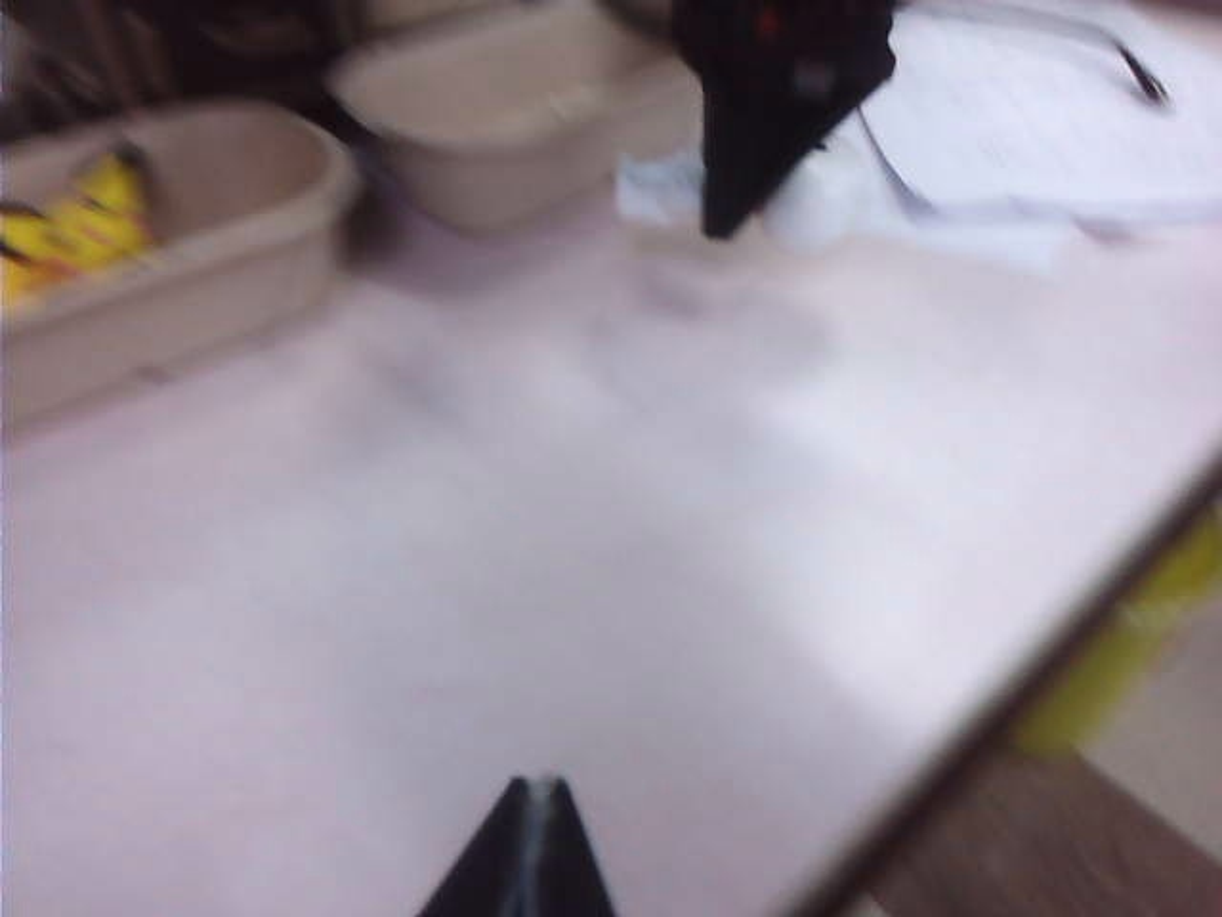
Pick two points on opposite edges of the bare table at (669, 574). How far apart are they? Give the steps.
Real size ≈ 29.6 cm
Edges: (18, 574), (1102, 574)
Size in the image = 1102 - 18 = 1084 px
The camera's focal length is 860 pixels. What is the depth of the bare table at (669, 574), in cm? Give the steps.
Depth = focal length · real size / size in the image = 860 · 29.6 / 1084 = 23.5 cm
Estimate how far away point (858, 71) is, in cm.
23.6
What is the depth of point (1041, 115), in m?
0.44
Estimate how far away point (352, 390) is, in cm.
29.4
